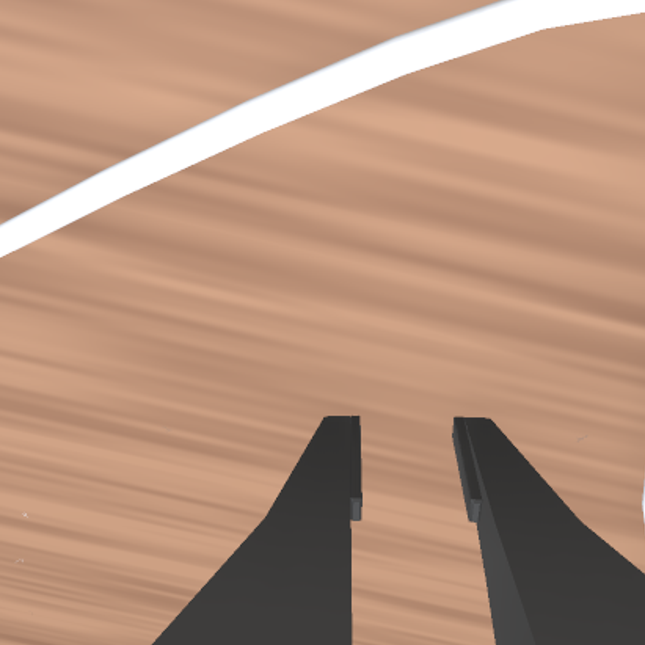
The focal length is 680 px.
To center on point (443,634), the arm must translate right.
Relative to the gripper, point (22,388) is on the left.
